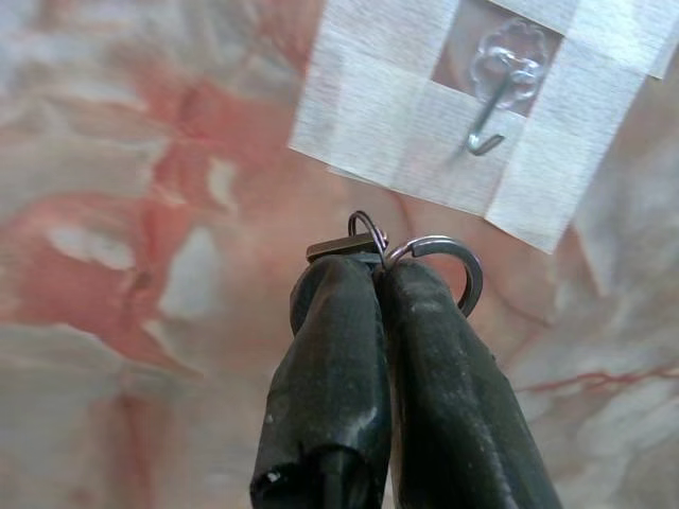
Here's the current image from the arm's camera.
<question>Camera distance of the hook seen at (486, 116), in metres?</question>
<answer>Roughly 0.135 metres.</answer>
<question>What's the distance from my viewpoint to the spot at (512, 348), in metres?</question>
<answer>Roughly 0.176 metres.</answer>
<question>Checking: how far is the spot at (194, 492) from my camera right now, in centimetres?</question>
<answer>Roughly 18.4 centimetres.</answer>
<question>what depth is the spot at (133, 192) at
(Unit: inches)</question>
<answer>Roughly 5.3 inches.</answer>
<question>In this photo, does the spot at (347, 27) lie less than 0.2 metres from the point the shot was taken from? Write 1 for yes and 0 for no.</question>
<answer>1</answer>
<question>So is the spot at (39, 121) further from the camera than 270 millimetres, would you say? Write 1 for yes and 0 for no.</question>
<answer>0</answer>
